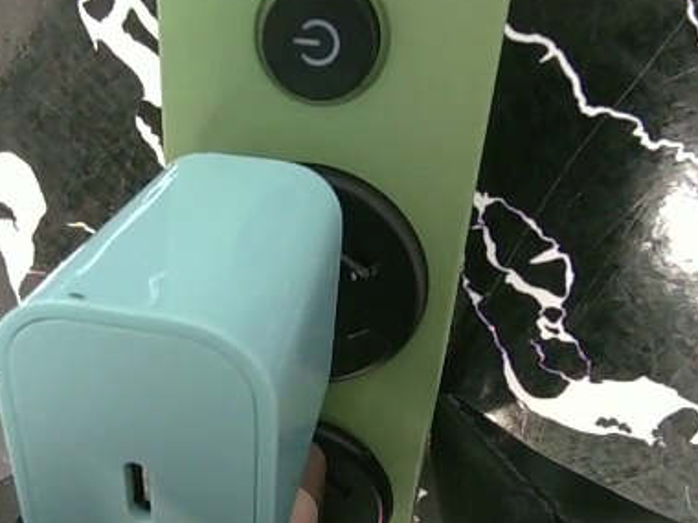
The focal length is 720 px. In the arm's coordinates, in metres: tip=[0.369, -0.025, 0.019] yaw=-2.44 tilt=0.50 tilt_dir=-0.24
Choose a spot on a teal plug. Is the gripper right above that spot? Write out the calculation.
Teal plug: at (162, 364)
Going straight down, the gripper lands at: (294, 411)
Gap right in the picture ≈ 0.009 m (measured parallel to the ground, though from here the point appears left of the landing spot)
Gap up in the picture ≈ 0.050 m
Picture right, in the arm's axes = (cos(yaw), sin(yaw)) = (cos(-2.44), sin(-2.44)) = (-0.764, -0.645)
Picture up, in the arm's axes = (-sin(yaw), cos(yaw)) = (0.645, -0.764)
Move = gap right · picture right + gap up · picture up = 0.009 · (-0.764, -0.645) + 0.050 · (0.645, -0.764) = (0.025, -0.044) m
Target = tip + move = (0.369, -0.025) + (0.025, -0.044) = (0.394, -0.069) m
Length of the move = √(0.025² + (-0.044)²) = 0.051 m
Lined up (within 0.02 m)? 0.051 ≥ 0.02, so no
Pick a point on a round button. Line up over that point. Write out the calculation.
Round button: at (322, 26)
Going straight down, the gripper lands at: (294, 411)
Gap right in the picture ≈ 0.013 m
Gap up in the picture ≈ 0.077 m
Picture right, in the arm's axes = (cos(yaw), sin(yaw)) = (cos(-2.44), sin(-2.44)) = (-0.764, -0.645)
Picture up, in the arm's axes = (-sin(yaw), cos(yaw)) = (0.645, -0.764)
Move = gap right · picture right + gap up · picture up = 0.013 · (-0.764, -0.645) + 0.077 · (0.645, -0.764) = (0.040, -0.067) m
Target = tip + move = (0.369, -0.025) + (0.040, -0.067) = (0.409, -0.092) m
Length of the move = √(0.040² + (-0.067)²) = 0.078 m
Lined up to begin with (within 0.02 m)? 0.078 ≥ 0.02, so no
